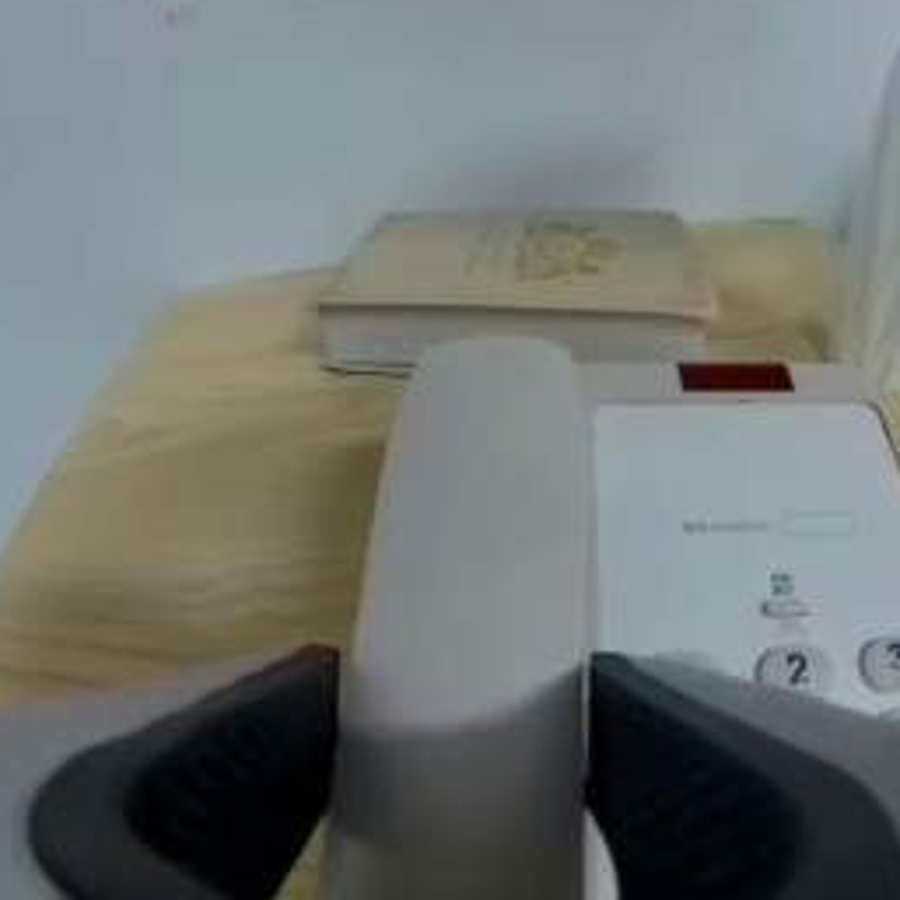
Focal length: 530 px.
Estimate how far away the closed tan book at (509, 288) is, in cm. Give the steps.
Actual size: about 22.3 cm
Edges: (315, 298), (707, 278)
Size in the image = sqrt((707 - 315)^2 + (298 - 278)^2) = 393 px
Depth = focal length * actual size / size in the image = 530 * 22.3 / 393 = 30.1 cm
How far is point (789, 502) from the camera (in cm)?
14.0
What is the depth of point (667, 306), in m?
0.256
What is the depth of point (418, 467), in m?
0.119
